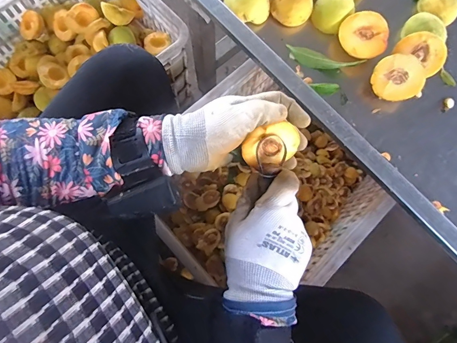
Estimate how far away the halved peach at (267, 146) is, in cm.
34.7
